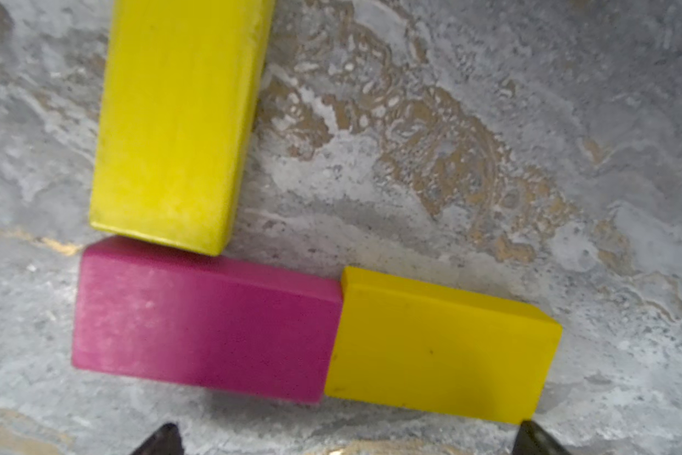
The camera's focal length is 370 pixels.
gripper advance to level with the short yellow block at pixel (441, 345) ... 1.3 cm.
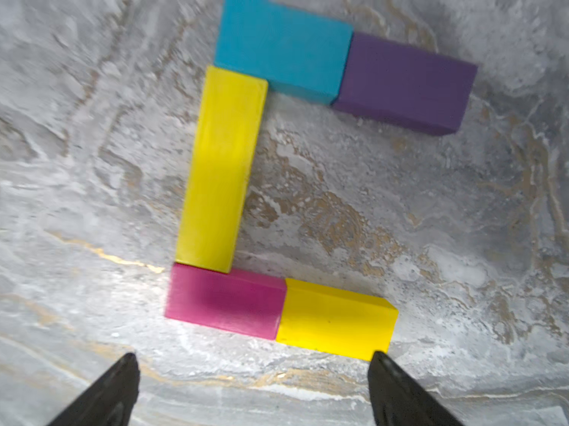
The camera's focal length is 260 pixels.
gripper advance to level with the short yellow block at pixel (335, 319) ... 3.8 cm.
